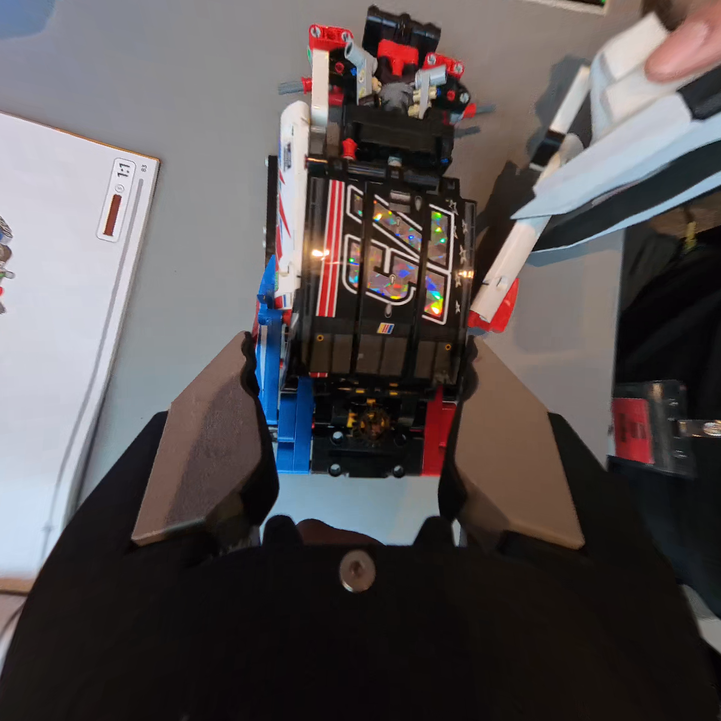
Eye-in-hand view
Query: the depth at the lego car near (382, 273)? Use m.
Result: 0.131 metres
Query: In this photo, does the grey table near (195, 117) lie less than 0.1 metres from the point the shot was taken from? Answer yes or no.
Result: no
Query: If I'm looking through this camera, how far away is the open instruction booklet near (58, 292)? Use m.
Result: 0.168 metres
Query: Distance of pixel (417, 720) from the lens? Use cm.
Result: 3.7 centimetres
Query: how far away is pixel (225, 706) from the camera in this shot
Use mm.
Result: 38 millimetres
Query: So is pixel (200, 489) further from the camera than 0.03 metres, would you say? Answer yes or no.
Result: yes
